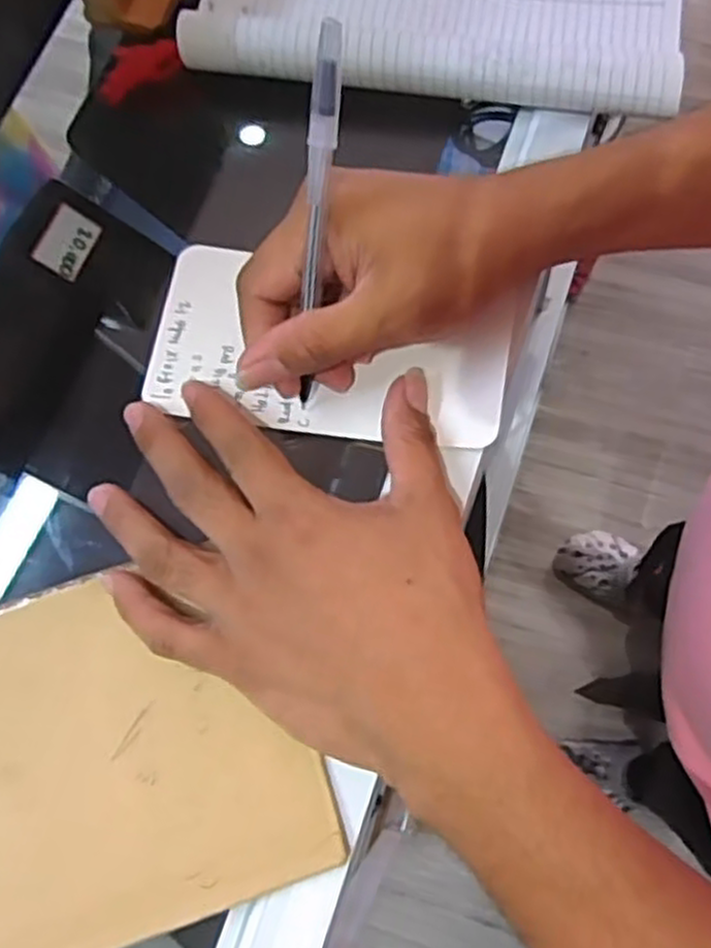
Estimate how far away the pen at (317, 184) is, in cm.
29.6
